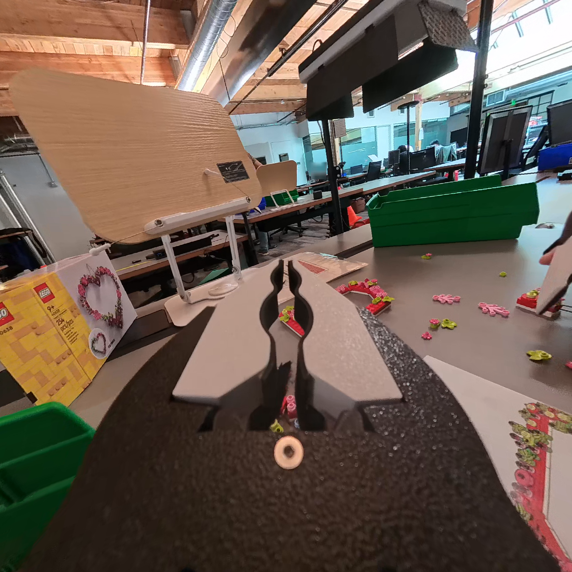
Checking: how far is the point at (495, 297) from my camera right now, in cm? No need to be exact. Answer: 31
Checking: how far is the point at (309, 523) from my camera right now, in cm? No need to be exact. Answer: 4
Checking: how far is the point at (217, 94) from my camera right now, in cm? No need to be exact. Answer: 418
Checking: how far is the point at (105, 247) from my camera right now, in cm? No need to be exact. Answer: 32
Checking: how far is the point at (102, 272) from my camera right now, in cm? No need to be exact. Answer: 40
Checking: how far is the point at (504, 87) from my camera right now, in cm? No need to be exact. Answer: 498
